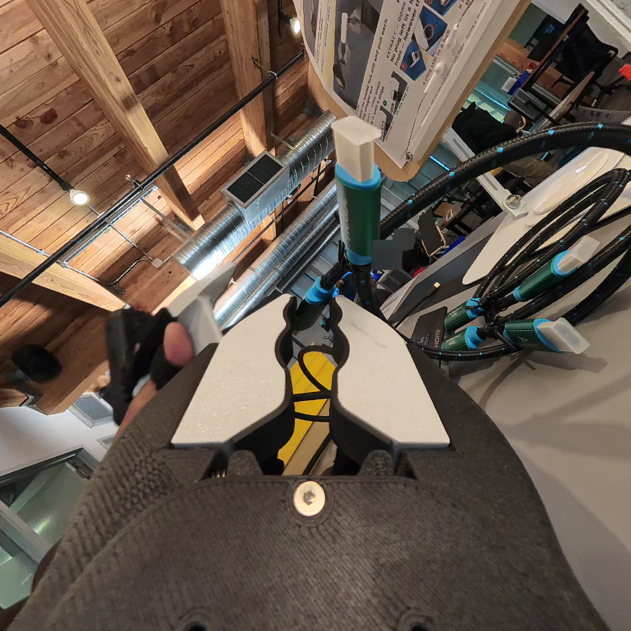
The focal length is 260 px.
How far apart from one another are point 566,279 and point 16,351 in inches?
152.09

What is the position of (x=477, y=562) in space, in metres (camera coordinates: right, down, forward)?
(0.026, 0.039, 0.042)

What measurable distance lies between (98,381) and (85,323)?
4.158 ft

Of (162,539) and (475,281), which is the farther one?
(475,281)

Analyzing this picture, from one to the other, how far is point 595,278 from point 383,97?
338 millimetres

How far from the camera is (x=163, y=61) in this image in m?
2.02

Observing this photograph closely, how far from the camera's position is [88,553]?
4.6cm

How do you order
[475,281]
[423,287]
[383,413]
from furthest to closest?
[423,287] > [475,281] > [383,413]

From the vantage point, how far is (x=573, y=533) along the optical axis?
8.8 cm

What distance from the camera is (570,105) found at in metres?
2.73

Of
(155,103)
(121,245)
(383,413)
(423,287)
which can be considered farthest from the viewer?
(121,245)

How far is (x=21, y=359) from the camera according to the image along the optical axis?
2.54 meters

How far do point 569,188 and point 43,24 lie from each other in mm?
2521

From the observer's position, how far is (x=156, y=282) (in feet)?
10.35

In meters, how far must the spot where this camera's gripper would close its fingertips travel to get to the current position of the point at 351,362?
0.06

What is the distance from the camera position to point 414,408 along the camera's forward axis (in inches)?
2.81

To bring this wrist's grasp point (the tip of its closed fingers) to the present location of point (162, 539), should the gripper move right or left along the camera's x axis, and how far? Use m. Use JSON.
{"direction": "left", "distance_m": 0.025}

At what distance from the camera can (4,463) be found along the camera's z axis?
2.03 meters

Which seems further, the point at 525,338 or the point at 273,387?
the point at 525,338

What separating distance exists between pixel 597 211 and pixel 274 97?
159.73 inches

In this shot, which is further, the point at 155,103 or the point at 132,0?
the point at 155,103

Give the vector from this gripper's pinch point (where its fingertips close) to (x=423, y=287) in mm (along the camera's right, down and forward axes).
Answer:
(218, -48, 389)

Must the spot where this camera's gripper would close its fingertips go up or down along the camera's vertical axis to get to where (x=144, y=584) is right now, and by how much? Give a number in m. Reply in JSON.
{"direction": "down", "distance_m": 0.049}

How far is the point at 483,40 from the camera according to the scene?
235 millimetres

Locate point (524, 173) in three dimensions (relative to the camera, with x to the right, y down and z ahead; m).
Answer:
(2.337, -1.587, 2.963)

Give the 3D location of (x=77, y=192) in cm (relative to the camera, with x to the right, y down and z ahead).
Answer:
(-171.0, -88.3, 190.4)

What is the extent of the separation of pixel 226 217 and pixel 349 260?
296.4cm
